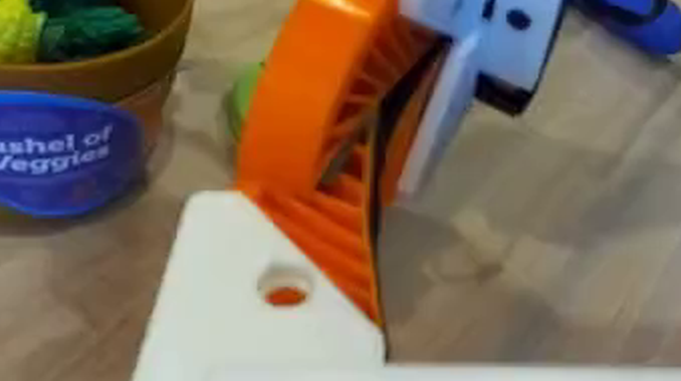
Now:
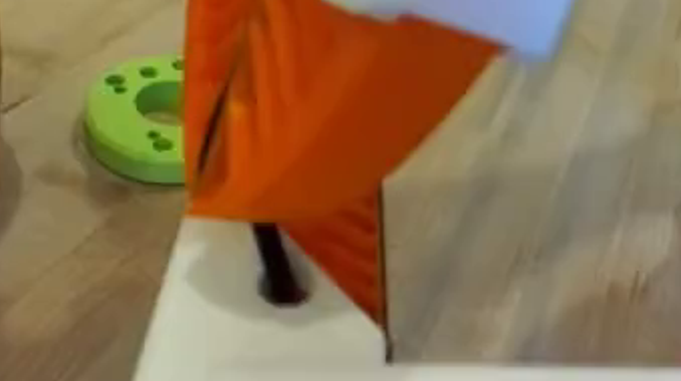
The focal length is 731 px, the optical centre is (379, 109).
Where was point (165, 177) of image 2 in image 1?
hidden
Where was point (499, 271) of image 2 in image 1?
[602, 317]
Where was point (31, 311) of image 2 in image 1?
[168, 255]
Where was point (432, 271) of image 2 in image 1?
[536, 302]
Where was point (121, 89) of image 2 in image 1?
hidden
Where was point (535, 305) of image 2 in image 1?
[634, 358]
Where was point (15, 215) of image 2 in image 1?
[165, 168]
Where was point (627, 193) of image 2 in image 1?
out of view
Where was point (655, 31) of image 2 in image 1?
out of view
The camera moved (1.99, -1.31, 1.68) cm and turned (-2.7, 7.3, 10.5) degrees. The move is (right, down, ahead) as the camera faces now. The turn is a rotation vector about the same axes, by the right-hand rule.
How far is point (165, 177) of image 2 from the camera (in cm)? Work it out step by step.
Match in image 1: hidden, so can't triangulate
Depth by eye ≈ 36.4 cm
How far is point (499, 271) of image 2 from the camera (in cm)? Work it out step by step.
Match in image 1: (602, 317)
Lens distortion: small
With the camera's turn undone = (602, 317) rotated by (2.7, -7.3, -10.5) degrees = (531, 241)
Parallax in x = 531 - 499 = 32 px
Pixels from centre = 531 - 379 = 152 px
Depth = (focal length × move right - pixels from centre × move ahead) / parallax = (731 × 1.99 - 152 × 1.68) / 32 = (1454.69 - 255.36) / 32 = 1199.33 / 32 = 37.5 cm
